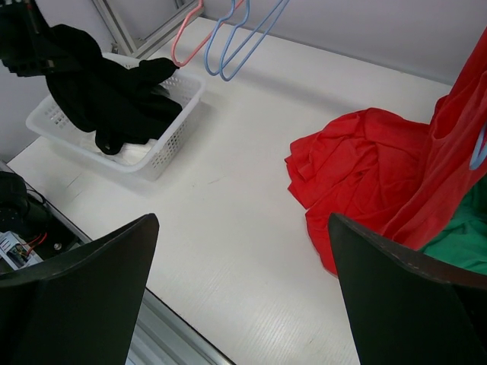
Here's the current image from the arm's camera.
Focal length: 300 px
The approach depth from the fingertips to the red garment at pixel [381, 169] is about 27 cm.
To bring the tool in line with the green garment at pixel [460, 246], nudge it right.
In camera coordinates, the green garment at pixel [460, 246] has a depth of 41 cm.
